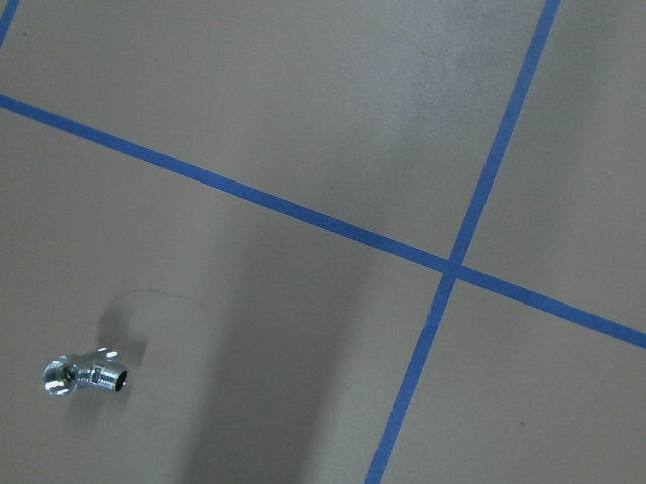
<question>Estimate the distance from the camera to point column 396, row 369.</question>
<answer>Depth: 338 mm.</answer>
<question>please estimate depth for point column 128, row 202</question>
<answer>About 360 mm from the camera.</answer>
<question>Let me check the distance from point column 396, row 369 to point column 128, row 202.</question>
<answer>I get 239 mm.</answer>
<question>How far away from the viewer does point column 573, row 286 sit?</question>
<answer>Around 332 mm.</answer>
<question>Is the gap between the camera and point column 233, row 43 smaller than 200 mm? True or false?</question>
<answer>false</answer>
